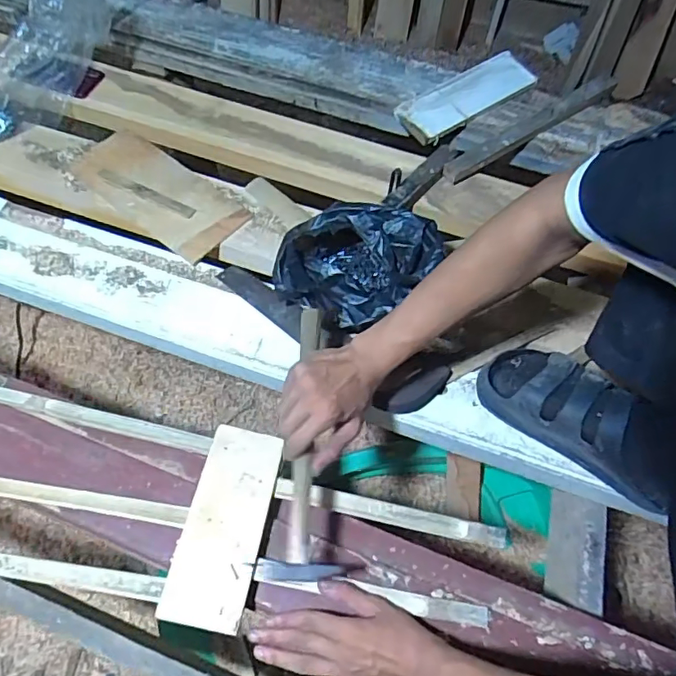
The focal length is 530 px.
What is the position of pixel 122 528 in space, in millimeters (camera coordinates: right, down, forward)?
(-237, 209, 583)

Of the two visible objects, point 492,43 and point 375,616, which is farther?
point 492,43

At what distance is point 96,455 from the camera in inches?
24.55

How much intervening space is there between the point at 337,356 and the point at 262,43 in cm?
75.0

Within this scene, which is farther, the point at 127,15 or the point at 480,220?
the point at 127,15

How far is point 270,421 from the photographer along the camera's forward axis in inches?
40.02

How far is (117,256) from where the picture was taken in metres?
0.770

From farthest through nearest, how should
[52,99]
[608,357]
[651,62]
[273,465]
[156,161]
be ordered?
[651,62] → [52,99] → [156,161] → [273,465] → [608,357]

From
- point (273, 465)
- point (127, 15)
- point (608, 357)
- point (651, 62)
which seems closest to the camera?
point (608, 357)

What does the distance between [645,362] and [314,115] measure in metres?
0.760

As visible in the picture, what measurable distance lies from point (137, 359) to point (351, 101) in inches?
25.75

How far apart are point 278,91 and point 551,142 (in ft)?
1.686

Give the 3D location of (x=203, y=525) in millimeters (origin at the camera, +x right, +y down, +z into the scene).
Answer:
(-144, 201, 567)

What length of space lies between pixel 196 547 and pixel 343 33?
6.870ft

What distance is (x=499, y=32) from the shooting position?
2.000 m

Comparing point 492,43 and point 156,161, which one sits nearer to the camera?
point 156,161

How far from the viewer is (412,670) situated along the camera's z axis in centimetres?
49.2

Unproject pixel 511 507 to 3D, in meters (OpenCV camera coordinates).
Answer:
(0.310, 0.304, 0.950)

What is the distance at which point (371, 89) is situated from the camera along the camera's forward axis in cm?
98.1

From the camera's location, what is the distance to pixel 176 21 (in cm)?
102.7

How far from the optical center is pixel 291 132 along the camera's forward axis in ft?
3.042

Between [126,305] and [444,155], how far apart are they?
1.843 ft

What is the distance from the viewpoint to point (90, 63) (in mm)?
969
